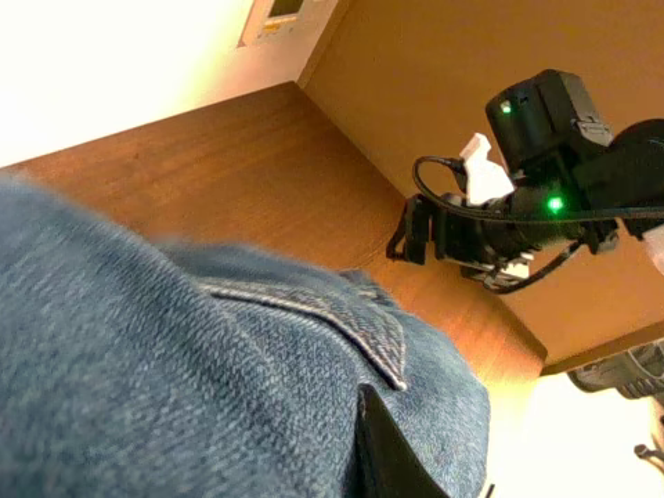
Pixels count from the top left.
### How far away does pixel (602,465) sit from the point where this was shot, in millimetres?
Around 2017 millimetres.

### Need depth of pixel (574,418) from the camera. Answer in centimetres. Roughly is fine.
Around 209 centimetres.

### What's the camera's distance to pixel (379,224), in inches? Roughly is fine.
Around 35 inches.

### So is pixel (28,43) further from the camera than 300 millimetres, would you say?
Yes.

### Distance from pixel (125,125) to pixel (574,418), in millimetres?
Around 2244 millimetres.

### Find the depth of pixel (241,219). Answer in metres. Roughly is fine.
Around 0.74 metres.

